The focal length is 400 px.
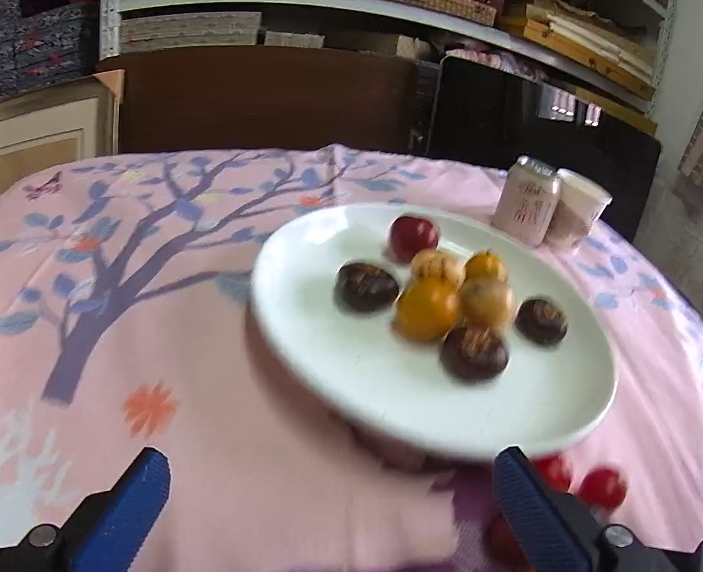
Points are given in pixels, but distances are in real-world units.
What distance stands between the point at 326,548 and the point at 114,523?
0.107m

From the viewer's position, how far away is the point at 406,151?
1146 mm

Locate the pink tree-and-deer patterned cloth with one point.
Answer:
(220,434)

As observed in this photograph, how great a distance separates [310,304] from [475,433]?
0.436 feet

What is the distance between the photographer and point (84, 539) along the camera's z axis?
5.6 cm

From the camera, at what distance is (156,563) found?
12.2cm

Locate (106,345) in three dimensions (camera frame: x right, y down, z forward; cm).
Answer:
(-15.2, 3.3, 21.4)

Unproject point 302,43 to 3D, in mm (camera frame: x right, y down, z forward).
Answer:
(-126, -698, 985)

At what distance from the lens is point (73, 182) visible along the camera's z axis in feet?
1.318

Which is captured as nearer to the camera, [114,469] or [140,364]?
[114,469]

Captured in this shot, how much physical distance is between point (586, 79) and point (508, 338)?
1357 millimetres

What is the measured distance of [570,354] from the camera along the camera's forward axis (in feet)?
0.857

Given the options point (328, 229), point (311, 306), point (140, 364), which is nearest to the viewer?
point (140, 364)

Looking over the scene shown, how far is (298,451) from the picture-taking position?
0.596 feet

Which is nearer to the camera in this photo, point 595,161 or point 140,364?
point 140,364

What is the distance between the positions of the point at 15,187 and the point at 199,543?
541 mm

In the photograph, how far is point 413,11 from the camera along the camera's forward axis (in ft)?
3.114

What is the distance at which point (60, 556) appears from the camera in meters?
0.050
